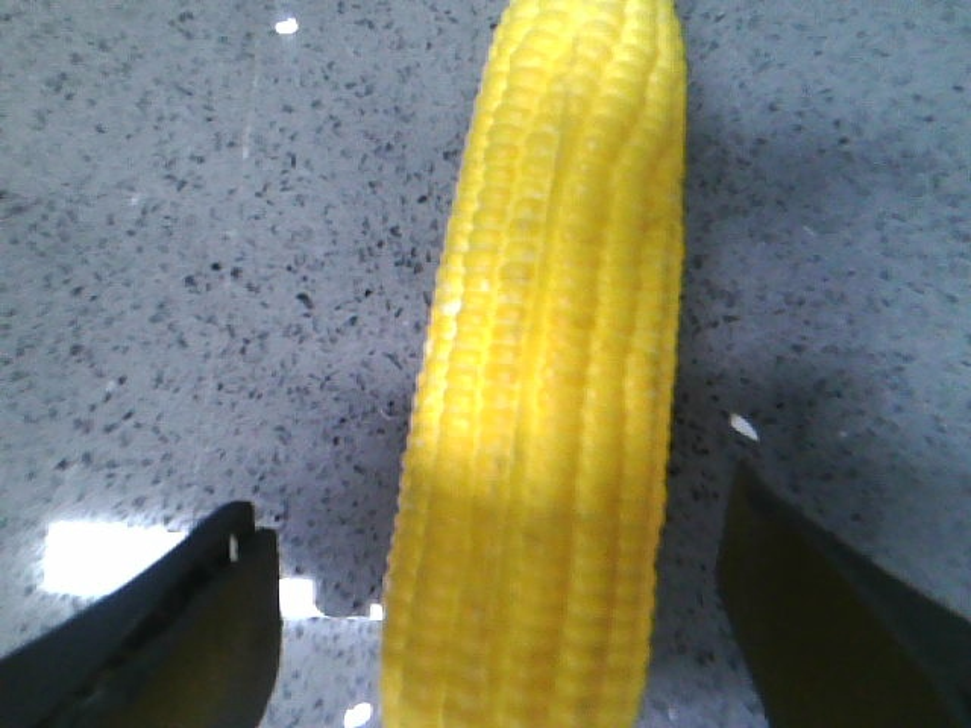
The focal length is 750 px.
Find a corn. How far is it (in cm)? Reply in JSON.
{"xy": [521, 580], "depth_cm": 12.8}
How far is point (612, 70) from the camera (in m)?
0.144
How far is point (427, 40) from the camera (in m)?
0.186
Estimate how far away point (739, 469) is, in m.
0.172
